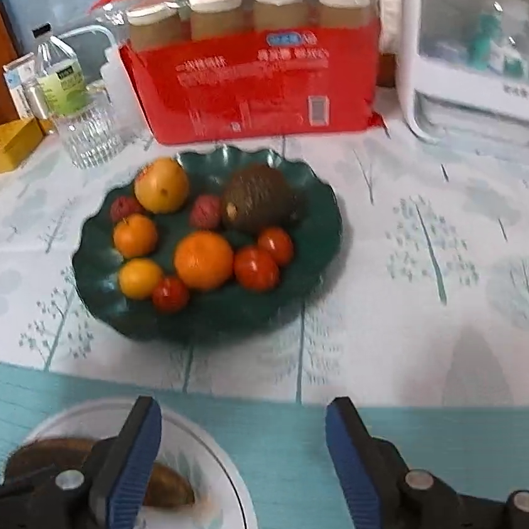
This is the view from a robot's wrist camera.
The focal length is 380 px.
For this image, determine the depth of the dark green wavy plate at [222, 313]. approximately 29.0 centimeters
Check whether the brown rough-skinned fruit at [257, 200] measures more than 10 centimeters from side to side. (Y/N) N
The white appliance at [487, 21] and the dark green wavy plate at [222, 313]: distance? approximately 41.9 centimeters
